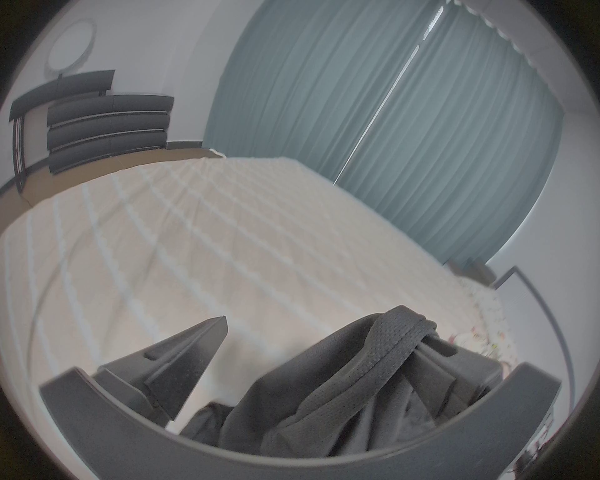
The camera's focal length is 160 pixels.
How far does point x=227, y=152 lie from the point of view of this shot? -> The depth is 161 cm.
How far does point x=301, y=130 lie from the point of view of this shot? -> The depth is 124 cm.
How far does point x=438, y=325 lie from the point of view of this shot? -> The depth is 37 cm.
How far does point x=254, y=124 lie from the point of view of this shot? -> The depth is 136 cm.
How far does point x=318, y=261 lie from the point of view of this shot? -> The depth is 35 cm.
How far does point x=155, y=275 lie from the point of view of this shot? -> The depth is 17 cm.
